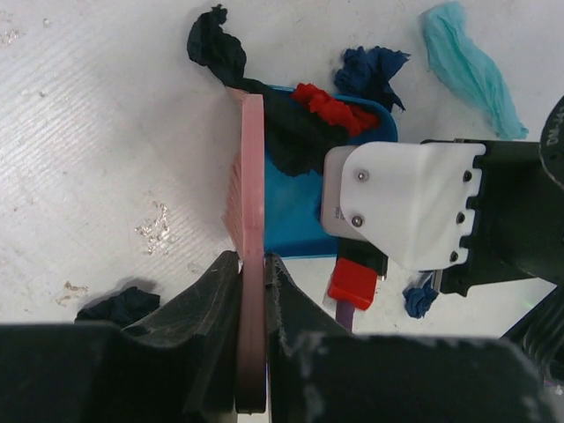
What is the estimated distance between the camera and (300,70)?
0.878ft

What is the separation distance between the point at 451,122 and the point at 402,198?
0.208 meters

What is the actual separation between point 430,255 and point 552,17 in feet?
0.990

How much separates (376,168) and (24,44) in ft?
0.659

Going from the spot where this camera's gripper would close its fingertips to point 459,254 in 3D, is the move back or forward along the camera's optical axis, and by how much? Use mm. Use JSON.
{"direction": "forward", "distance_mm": 42}

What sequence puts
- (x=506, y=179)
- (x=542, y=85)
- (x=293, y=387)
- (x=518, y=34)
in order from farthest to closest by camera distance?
(x=542, y=85) > (x=518, y=34) > (x=506, y=179) > (x=293, y=387)

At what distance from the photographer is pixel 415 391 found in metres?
0.031

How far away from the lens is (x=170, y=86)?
239 millimetres

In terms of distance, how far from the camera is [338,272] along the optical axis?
0.163 metres

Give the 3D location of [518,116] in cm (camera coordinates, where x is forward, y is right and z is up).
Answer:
(35.7, 21.7, 8.7)

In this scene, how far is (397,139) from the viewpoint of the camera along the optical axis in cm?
29.1

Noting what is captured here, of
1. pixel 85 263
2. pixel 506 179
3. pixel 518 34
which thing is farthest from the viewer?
pixel 518 34

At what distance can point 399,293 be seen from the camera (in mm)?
363

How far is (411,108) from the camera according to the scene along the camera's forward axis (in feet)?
1.020

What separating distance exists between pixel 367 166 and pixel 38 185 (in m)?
0.195

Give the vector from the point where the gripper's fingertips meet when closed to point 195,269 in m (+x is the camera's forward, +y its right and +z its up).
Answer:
(0.130, -0.053, -0.024)

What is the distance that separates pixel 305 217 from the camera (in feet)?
0.990

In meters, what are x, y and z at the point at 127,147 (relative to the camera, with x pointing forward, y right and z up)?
(0.239, -0.099, 0.041)

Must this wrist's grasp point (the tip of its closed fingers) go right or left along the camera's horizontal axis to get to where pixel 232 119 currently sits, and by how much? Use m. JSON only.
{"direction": "left", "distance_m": 0.023}

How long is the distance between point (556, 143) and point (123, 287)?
9.97 inches

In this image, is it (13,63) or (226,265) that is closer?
(226,265)

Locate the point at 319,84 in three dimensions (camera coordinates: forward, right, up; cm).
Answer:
(27.6, 2.7, 9.1)

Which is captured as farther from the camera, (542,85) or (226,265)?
(542,85)

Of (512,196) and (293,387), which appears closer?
(293,387)

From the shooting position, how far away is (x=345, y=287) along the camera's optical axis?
0.518ft

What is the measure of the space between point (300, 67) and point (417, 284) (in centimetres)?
23.0

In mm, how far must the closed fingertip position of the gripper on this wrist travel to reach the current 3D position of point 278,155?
123
